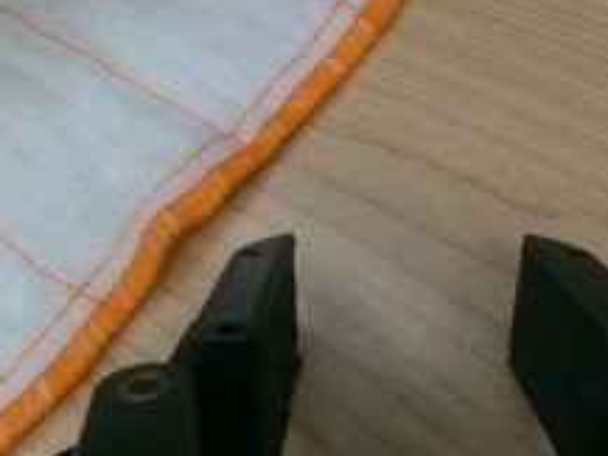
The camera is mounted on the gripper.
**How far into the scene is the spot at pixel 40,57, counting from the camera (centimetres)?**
15.2 cm

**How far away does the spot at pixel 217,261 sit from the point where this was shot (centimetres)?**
12.1 cm

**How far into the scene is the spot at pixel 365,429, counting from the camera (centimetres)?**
10.2 cm

